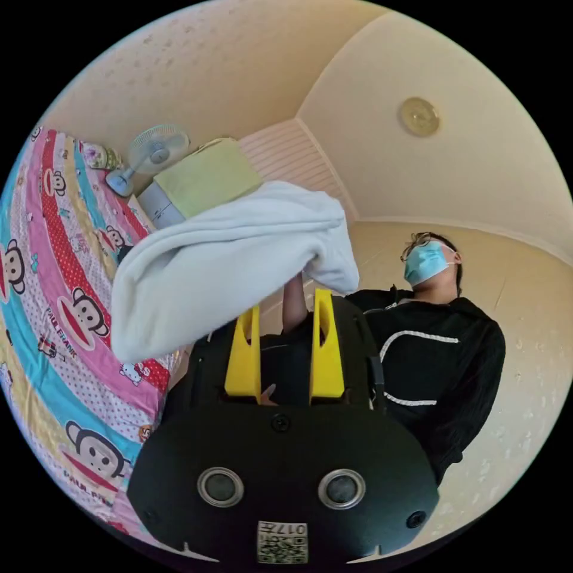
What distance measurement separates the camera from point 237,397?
0.061 m

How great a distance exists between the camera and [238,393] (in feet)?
0.200

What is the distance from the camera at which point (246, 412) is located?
4.8 centimetres

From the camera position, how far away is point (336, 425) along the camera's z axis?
4.4 centimetres

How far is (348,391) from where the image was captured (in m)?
0.061

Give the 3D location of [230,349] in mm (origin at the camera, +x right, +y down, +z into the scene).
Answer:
(-29, 28, 79)

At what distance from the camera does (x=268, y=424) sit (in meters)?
0.045

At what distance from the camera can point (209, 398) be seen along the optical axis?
0.058 m

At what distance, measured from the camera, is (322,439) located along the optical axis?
0.041 meters

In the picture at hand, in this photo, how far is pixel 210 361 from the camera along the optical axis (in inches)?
2.84

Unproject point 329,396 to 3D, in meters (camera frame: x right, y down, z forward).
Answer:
(0.017, 0.043, 0.061)

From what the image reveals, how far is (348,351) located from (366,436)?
0.135ft

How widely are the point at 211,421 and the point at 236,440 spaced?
0.011m

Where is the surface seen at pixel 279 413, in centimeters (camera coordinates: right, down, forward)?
(-0.3, 4.1, 4.8)
